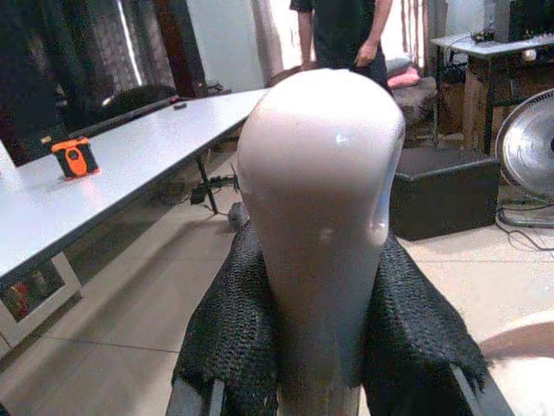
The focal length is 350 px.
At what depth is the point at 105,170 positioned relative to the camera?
2.746 ft

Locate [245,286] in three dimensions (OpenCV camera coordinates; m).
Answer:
(-0.006, 0.014, 0.064)

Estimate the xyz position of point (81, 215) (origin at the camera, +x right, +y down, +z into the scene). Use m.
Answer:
(-0.341, 0.012, 0.600)

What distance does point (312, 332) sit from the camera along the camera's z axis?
62 mm

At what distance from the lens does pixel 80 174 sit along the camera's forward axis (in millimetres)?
802

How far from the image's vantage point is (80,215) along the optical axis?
0.602m

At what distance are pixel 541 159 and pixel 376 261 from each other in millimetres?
1506

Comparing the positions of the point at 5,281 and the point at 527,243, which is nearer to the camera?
the point at 5,281

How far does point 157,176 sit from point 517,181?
1.262m

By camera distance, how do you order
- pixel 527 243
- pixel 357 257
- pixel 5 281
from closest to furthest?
pixel 357 257, pixel 5 281, pixel 527 243

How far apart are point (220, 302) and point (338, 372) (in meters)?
0.027

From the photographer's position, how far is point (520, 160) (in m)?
1.279

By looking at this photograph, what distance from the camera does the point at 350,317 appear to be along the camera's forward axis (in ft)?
0.201

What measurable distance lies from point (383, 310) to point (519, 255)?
4.485 feet

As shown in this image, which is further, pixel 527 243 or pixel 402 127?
pixel 527 243

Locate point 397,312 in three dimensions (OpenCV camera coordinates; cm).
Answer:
(2.0, 1.8, 6.1)

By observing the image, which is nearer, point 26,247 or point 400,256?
point 400,256

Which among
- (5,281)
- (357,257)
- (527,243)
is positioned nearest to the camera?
(357,257)

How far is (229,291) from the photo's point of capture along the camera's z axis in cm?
6.5

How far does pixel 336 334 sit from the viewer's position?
0.204ft

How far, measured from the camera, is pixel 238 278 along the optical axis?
6.6cm

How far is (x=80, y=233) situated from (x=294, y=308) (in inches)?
23.83
